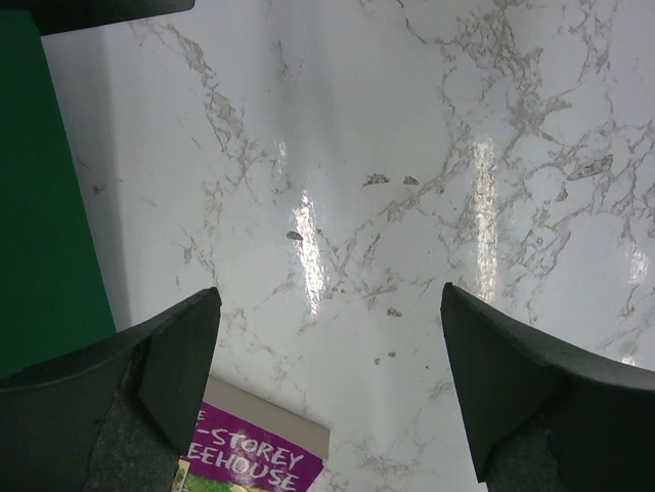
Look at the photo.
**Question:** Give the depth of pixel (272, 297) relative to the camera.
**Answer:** 27.3 cm

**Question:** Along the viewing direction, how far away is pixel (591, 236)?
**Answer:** 24.9 cm

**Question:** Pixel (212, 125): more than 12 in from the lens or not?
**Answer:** Nope

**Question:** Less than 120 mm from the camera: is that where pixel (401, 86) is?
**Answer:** Nope

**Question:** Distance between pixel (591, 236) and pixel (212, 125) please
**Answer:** 24.2 cm

